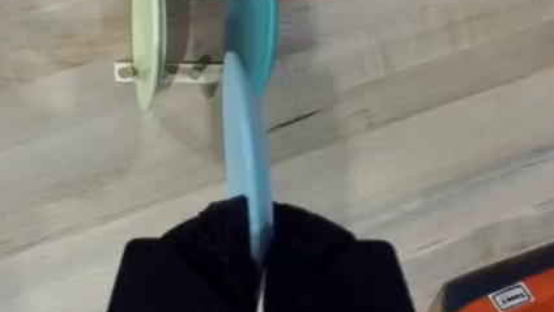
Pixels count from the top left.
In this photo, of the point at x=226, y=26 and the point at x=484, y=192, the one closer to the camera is the point at x=226, y=26.
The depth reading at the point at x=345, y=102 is 448 mm.
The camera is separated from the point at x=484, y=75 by 471 mm.
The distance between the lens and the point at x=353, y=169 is 463 mm.
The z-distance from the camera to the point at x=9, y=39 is 380 mm.
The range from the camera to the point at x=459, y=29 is 457 mm.
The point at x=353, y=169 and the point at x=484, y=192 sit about 145 mm from each other.
